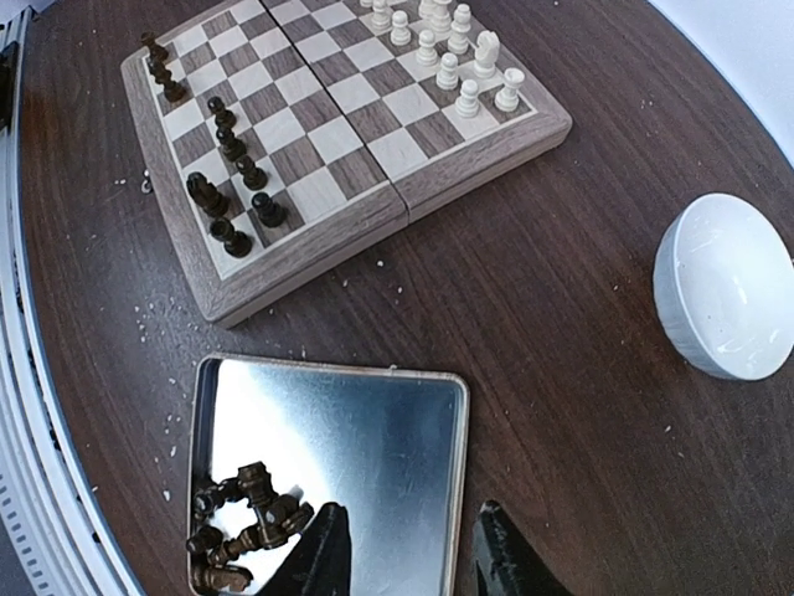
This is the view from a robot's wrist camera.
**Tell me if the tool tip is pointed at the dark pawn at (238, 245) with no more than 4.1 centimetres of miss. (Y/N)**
N

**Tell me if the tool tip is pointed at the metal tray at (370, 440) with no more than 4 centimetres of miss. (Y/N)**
N

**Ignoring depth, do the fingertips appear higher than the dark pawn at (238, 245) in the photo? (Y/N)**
N

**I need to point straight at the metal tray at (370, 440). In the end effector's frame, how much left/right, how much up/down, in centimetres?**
left: 2.2, down: 9.0

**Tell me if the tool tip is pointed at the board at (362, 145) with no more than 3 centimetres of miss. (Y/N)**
N

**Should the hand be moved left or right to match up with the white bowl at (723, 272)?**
right

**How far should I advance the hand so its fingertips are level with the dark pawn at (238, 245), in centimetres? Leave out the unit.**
16.8

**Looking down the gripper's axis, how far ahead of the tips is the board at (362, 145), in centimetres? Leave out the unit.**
21.8

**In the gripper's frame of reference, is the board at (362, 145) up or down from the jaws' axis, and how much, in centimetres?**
up: 7.0

